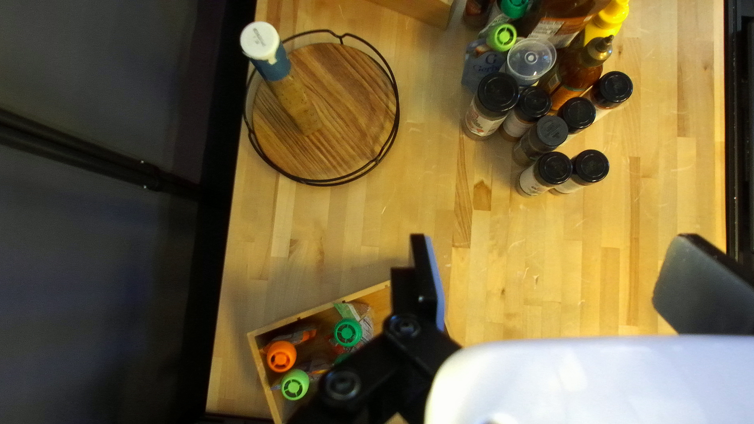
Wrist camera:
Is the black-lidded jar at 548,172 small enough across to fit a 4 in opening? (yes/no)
yes
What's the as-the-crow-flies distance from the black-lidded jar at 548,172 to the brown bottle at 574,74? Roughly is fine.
I'd say 5 in.
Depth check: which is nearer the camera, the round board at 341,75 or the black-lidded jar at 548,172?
That's the black-lidded jar.
